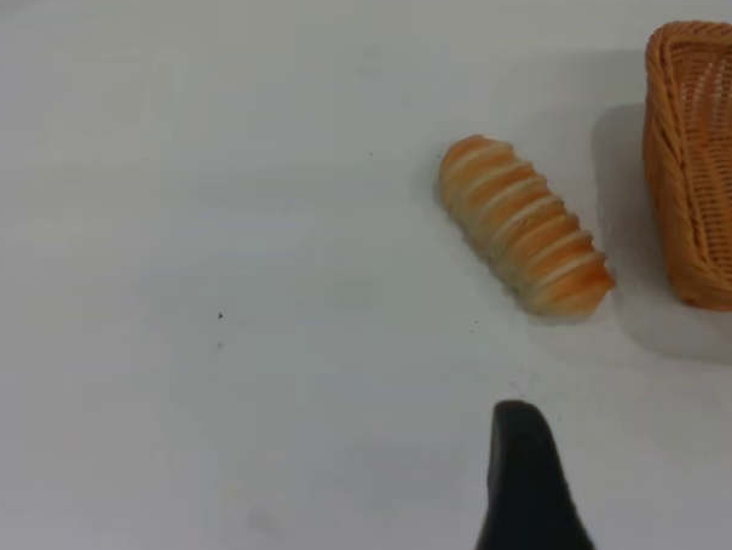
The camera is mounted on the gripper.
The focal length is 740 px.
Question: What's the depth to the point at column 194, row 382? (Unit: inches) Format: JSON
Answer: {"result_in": 18.3}

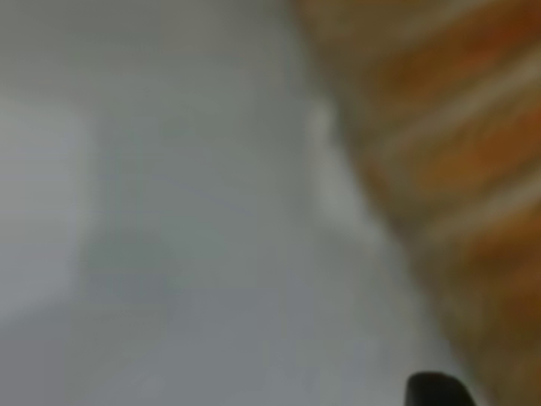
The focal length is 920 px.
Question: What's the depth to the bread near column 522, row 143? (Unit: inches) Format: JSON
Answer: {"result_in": 7.1}

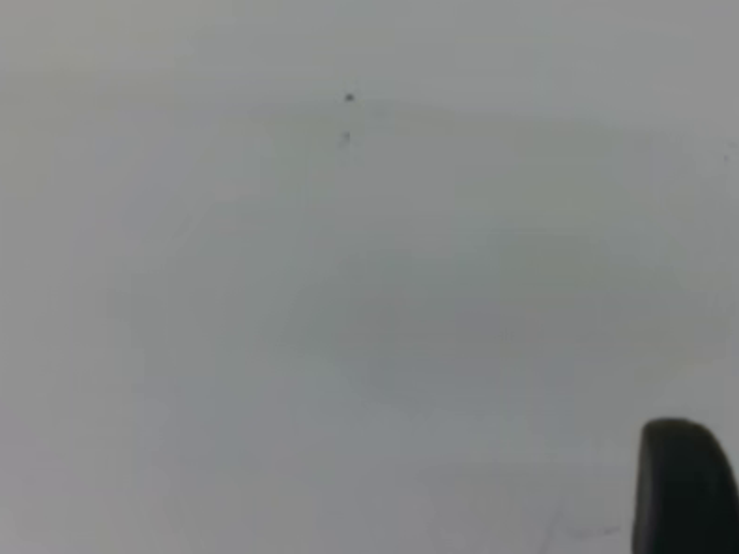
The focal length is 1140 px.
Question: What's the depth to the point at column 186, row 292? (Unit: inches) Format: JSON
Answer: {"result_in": 18.4}

